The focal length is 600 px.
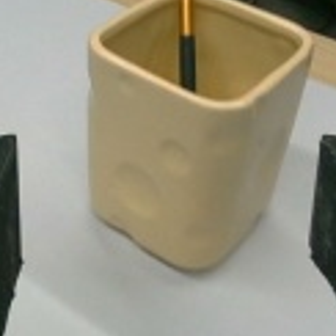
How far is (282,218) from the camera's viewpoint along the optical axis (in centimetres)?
33.7

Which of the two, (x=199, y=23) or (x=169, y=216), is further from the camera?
(x=199, y=23)

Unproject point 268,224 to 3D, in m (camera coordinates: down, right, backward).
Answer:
(0.030, 0.054, -0.333)

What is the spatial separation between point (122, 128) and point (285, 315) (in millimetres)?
119

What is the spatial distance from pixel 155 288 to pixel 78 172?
91 mm

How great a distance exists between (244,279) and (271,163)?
0.060m

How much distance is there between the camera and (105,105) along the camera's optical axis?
0.857 feet

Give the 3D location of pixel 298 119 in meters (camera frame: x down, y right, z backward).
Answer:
(-0.032, 0.085, -0.403)

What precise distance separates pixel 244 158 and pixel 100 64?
0.235ft

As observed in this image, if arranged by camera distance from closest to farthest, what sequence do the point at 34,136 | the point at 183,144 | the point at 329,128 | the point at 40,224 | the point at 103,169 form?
the point at 183,144 → the point at 103,169 → the point at 40,224 → the point at 34,136 → the point at 329,128

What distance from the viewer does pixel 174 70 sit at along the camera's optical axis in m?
0.324

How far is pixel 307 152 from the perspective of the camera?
0.379 metres

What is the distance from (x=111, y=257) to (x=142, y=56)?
0.339ft

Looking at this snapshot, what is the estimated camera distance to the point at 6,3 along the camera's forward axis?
488 millimetres

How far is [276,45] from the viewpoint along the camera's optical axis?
0.284 metres

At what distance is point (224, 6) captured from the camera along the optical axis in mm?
291

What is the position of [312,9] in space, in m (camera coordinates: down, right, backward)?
(-0.476, 0.430, -1.818)

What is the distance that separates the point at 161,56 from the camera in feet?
1.027

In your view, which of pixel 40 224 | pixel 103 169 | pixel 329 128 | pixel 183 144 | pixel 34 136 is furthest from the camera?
pixel 329 128

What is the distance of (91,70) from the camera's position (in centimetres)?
25.6

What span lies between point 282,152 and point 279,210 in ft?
0.166

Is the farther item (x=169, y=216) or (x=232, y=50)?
(x=232, y=50)

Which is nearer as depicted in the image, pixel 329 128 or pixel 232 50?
pixel 232 50
